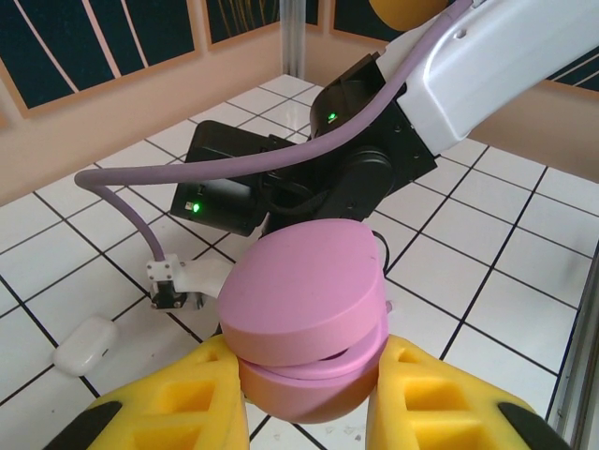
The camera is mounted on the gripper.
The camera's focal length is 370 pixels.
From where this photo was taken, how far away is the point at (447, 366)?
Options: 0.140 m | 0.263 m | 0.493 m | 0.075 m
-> 0.075 m
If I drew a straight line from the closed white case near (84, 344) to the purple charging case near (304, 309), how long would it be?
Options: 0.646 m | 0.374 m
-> 0.374 m
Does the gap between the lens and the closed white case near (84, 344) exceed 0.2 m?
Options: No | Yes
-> Yes
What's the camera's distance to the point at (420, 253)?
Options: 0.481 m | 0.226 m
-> 0.481 m
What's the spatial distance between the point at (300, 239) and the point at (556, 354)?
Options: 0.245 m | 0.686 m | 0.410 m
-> 0.410 m
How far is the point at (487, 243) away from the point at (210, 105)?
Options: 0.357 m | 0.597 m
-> 0.597 m
